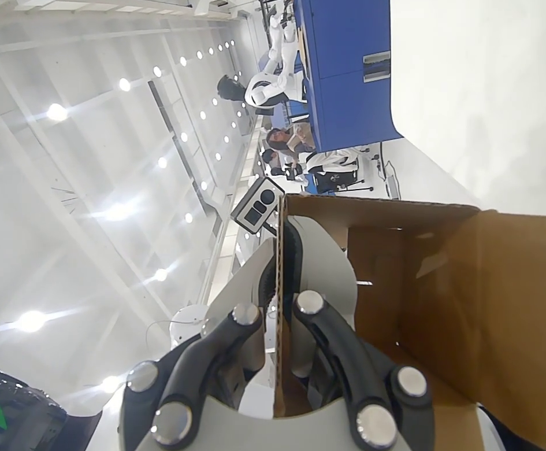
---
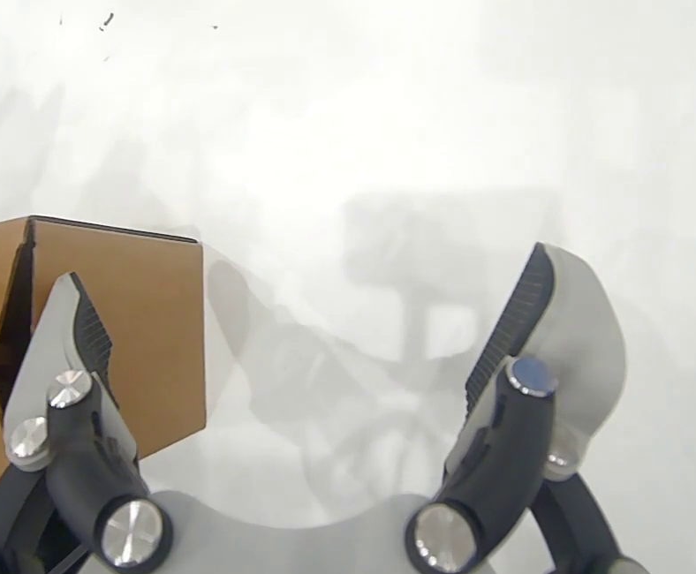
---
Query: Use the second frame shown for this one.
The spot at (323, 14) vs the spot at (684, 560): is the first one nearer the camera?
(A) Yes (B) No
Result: B
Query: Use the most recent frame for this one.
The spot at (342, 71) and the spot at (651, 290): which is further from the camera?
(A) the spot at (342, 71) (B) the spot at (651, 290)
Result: A
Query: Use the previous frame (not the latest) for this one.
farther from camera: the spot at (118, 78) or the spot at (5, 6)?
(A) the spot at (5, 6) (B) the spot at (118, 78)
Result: B
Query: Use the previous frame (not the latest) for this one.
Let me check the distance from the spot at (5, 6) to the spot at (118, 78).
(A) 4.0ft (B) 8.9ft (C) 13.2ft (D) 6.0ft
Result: D
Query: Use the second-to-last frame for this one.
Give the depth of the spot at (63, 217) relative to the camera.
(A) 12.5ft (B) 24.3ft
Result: A
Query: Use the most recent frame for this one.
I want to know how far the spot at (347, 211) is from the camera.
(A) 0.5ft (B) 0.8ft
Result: A
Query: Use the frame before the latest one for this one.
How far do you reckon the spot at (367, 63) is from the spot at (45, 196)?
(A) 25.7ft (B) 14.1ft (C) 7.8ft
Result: B
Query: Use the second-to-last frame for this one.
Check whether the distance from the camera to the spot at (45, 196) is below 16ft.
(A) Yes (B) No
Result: A
